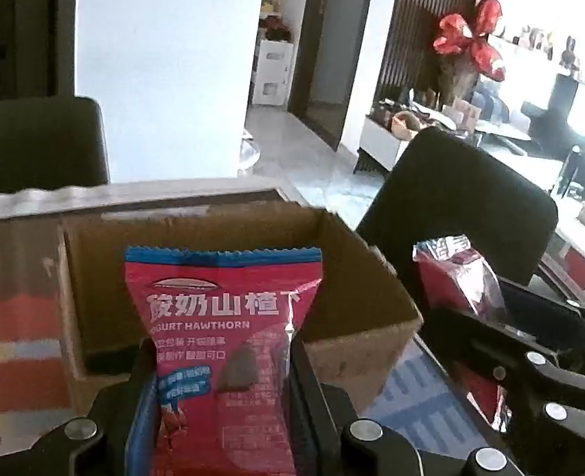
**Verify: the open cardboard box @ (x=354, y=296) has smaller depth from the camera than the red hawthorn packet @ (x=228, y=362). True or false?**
false

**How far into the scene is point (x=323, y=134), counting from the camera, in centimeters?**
333.7 centimeters

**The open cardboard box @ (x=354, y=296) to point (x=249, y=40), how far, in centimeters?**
122.3 centimeters

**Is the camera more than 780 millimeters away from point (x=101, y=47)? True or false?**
true

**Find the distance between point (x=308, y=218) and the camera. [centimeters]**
37.7 centimeters

